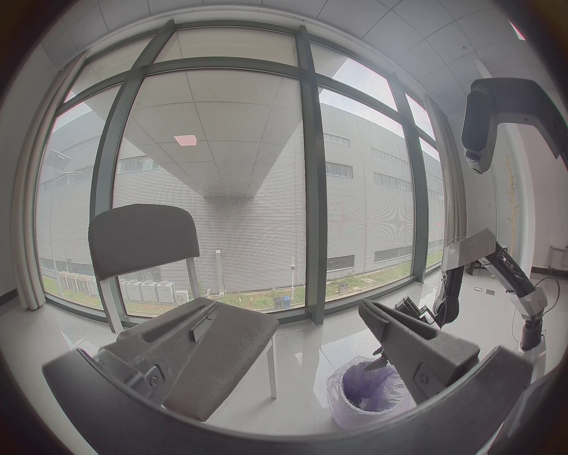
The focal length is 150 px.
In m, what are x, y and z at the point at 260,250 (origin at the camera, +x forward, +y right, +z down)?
(0.978, -0.158, 0.146)

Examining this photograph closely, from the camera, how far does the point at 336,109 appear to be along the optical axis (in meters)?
1.076

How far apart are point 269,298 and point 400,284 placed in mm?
1347

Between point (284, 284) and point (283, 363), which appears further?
point (284, 284)

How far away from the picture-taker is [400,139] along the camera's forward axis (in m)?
1.305

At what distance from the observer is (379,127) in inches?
47.79

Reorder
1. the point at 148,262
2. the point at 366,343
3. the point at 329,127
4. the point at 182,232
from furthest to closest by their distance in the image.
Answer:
the point at 329,127
the point at 366,343
the point at 182,232
the point at 148,262

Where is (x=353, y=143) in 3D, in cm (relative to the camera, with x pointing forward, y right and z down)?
(113.0, 58.6, -71.1)

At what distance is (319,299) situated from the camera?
0.925 metres

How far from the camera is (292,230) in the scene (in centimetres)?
102.7

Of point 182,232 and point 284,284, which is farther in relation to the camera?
point 284,284

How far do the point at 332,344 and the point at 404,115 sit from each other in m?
2.426

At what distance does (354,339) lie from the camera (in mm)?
773

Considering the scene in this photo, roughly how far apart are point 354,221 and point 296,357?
3.366 ft

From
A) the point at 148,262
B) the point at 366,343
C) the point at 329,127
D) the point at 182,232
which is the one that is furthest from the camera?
the point at 329,127

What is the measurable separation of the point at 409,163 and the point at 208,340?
216.9 cm

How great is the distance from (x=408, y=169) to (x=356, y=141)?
780mm

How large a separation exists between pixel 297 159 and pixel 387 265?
128.6 centimetres

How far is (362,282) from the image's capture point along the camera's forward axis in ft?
4.025

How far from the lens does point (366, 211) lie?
46.72 inches

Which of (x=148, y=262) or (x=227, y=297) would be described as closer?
(x=148, y=262)

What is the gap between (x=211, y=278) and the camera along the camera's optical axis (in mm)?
901

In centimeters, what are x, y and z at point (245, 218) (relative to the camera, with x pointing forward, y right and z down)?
(94.1, -24.4, -5.8)
